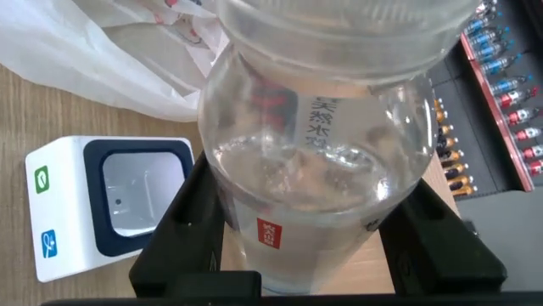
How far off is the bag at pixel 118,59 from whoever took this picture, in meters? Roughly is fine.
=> It's 0.21 m away.
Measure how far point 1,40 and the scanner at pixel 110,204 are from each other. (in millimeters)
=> The distance is about 134 mm.
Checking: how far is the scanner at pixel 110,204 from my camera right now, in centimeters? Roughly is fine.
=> Estimated at 20 cm.
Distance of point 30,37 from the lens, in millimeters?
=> 185 mm or so.
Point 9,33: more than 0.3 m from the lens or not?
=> nope
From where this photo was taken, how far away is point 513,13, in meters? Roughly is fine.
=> Point 513,13 sits about 1.40 m away.
